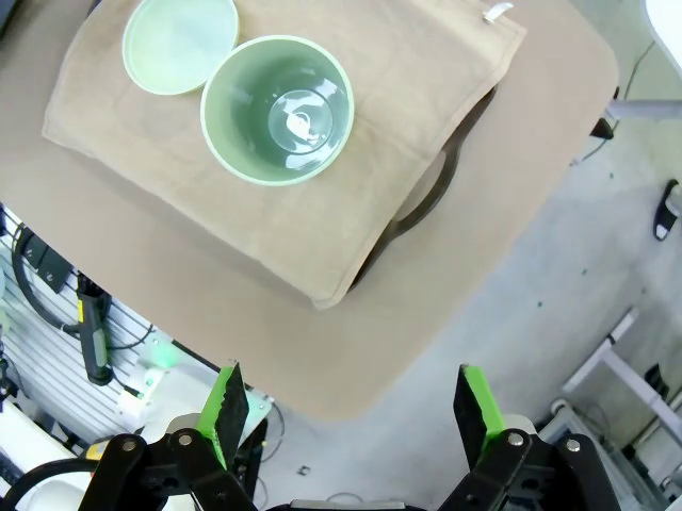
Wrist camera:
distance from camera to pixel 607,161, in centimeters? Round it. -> 124 centimeters
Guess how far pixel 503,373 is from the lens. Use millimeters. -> 1537 millimeters
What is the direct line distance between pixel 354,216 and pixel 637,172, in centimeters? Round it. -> 153 centimeters
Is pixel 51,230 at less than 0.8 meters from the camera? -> yes
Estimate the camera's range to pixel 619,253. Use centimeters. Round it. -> 137 centimeters
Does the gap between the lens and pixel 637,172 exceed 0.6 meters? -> yes
